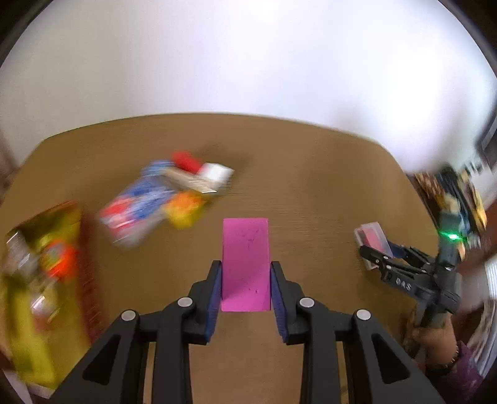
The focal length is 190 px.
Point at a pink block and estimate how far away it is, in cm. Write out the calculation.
Pixel: (245, 289)
Endpoints: (222, 264), (270, 264)
Span in pixels = 270 − 222 = 48 px
Physical span ≈ 2.8 cm
Depth = focal length × physical span / span in pixels = 190 × 2.8 / 48 = 11.1 cm
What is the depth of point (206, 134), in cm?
36.5
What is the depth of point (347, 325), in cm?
6.2
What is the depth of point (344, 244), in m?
0.266
